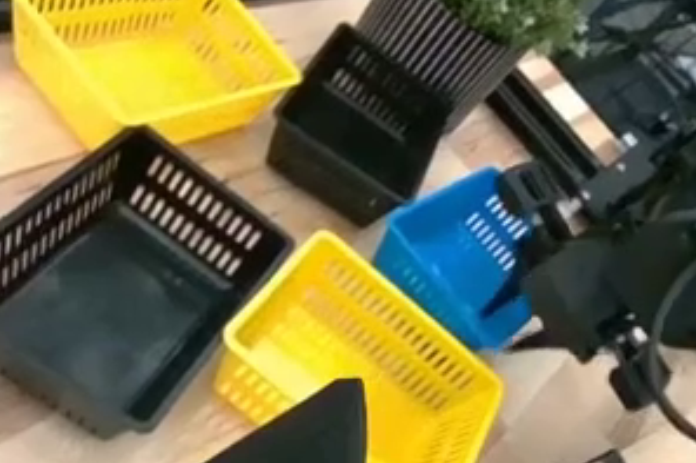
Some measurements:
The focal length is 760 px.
Q: I'd like to know the width of the black basket near (92,292).
A: ~5 in
Q: Which is the more distant of the yellow basket near (144,48) and the black basket near (92,292)?
A: The yellow basket
